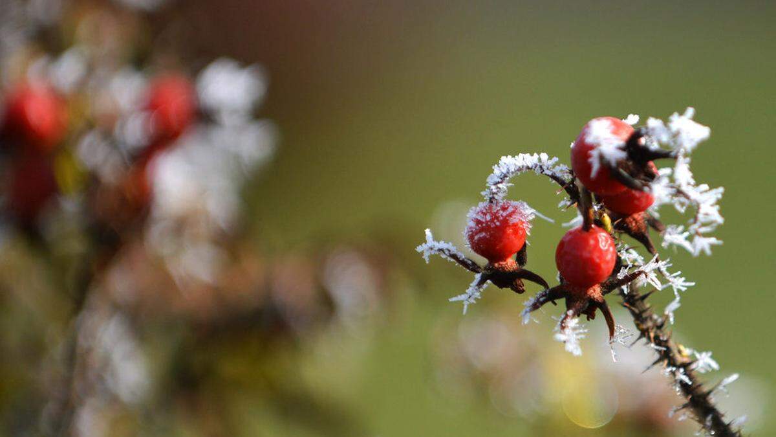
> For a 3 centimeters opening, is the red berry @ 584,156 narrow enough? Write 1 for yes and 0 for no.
1
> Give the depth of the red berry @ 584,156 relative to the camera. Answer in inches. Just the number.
8.4
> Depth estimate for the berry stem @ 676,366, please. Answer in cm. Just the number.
22.3
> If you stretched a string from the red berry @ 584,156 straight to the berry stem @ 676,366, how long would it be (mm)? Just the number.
43
